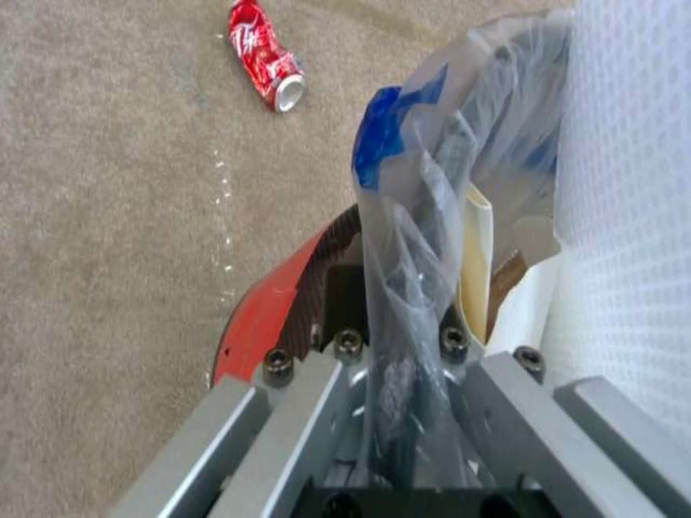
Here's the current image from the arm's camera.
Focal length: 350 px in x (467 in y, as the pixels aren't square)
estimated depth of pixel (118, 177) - 42.4 centimetres
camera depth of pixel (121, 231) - 40.9 centimetres
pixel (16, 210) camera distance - 37.4 centimetres
